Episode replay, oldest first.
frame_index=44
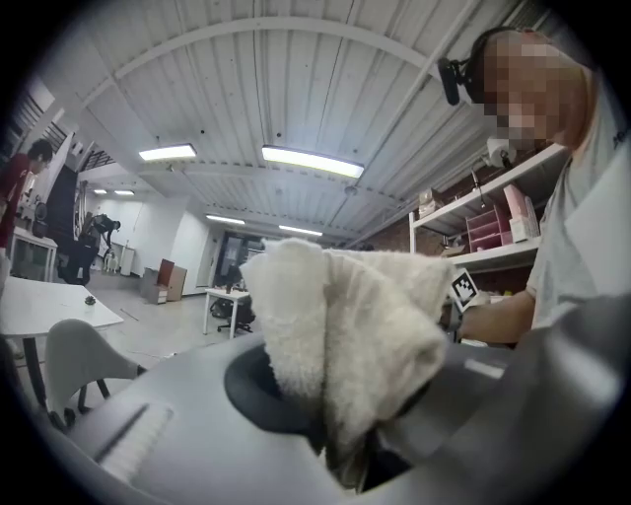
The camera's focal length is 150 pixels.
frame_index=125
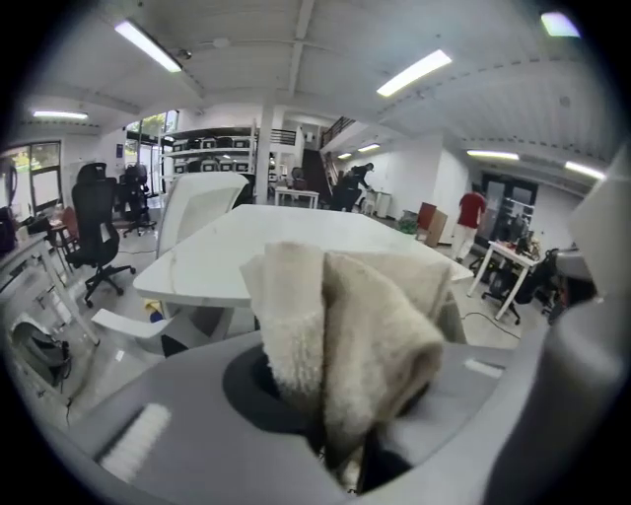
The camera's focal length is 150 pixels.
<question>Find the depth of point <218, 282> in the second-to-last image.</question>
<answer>The depth of point <218, 282> in the second-to-last image is 2.38m.</answer>
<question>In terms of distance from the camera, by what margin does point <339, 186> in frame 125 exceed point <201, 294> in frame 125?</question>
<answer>Along the depth axis, point <339, 186> in frame 125 lies beyond point <201, 294> in frame 125 by 2.09m.</answer>
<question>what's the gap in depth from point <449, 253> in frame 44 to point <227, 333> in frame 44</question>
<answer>The extra depth of point <227, 333> in frame 44 over point <449, 253> in frame 44 is 1.13m.</answer>
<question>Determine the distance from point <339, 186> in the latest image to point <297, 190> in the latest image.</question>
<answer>The vector from point <339, 186> in the latest image to point <297, 190> in the latest image has a length of 0.84m.</answer>
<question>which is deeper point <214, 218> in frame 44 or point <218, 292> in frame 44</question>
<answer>Depth comparison of point <214, 218> in frame 44 and point <218, 292> in frame 44: the farther is point <214, 218> in frame 44.</answer>
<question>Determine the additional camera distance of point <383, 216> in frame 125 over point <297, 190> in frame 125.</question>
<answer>From the viewpoint, point <383, 216> in frame 125 is farther than point <297, 190> in frame 125 by approximately 1.54m.</answer>
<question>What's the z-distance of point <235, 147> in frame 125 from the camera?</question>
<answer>The depth at point <235, 147> in frame 125 is 2.11m.</answer>
